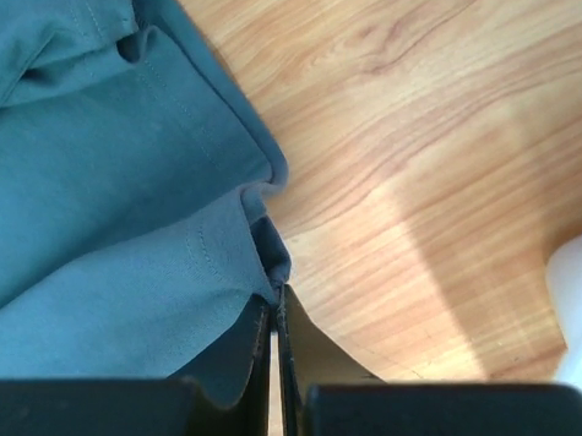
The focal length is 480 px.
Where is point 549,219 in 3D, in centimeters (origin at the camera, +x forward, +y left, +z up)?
(21.4, -11.5, -0.1)

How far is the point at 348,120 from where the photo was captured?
0.206m

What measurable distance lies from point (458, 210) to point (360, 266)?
5.1 centimetres

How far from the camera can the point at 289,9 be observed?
0.194 metres

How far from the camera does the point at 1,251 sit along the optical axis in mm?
221

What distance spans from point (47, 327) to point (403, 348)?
17.5cm

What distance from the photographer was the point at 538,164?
0.207 meters

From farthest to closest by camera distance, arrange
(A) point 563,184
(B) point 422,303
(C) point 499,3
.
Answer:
1. (B) point 422,303
2. (A) point 563,184
3. (C) point 499,3

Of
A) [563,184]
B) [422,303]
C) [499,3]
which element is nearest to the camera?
[499,3]

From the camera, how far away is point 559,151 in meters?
0.204

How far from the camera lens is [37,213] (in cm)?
21.4

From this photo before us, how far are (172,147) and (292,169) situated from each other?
54mm

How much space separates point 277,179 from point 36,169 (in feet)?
0.355

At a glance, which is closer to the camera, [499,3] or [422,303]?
[499,3]

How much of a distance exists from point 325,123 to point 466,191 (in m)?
0.070

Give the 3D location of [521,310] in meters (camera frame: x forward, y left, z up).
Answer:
(0.228, -0.111, -0.045)

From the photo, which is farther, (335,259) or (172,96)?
(335,259)

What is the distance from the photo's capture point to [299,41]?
197 mm

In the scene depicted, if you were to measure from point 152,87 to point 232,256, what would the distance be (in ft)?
0.301

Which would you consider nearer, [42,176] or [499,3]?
[499,3]

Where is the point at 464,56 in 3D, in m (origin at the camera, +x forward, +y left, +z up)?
(0.195, -0.070, 0.065)

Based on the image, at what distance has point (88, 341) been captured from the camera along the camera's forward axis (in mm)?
217

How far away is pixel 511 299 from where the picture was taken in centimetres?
22.7
